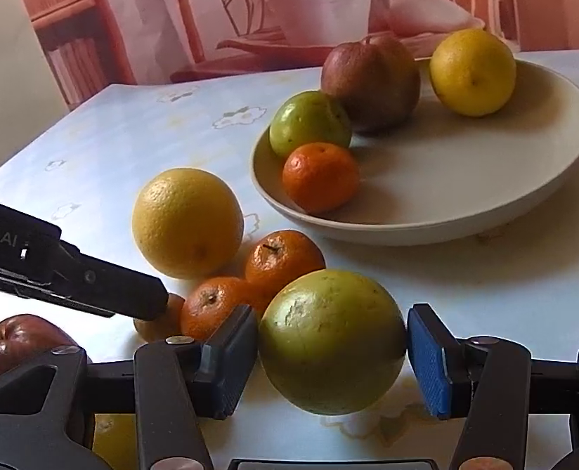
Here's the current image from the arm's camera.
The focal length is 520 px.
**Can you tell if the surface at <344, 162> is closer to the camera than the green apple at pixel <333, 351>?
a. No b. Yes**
a. No

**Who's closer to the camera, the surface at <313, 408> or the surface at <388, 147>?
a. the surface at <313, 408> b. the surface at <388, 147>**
a. the surface at <313, 408>

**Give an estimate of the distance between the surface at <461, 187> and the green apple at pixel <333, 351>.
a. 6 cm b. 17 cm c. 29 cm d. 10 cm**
b. 17 cm

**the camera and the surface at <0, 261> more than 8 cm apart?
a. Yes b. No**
a. Yes

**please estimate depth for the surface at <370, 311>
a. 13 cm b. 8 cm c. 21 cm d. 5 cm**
a. 13 cm

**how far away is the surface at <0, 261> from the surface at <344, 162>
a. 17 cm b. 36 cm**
a. 17 cm

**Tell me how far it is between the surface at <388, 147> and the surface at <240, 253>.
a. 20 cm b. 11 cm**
b. 11 cm

